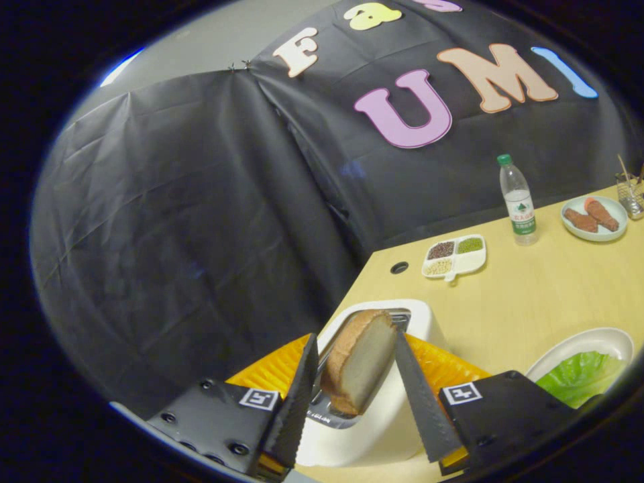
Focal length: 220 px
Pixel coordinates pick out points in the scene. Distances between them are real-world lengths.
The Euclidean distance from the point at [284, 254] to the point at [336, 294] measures 31.1 centimeters.
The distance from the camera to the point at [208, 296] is 58.4 centimeters.
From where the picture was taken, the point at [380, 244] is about 97.0 centimeters away.
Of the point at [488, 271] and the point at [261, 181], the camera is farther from the point at [261, 181].
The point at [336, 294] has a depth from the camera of 92.4 centimeters.
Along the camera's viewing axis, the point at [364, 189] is 91.0 centimeters out.
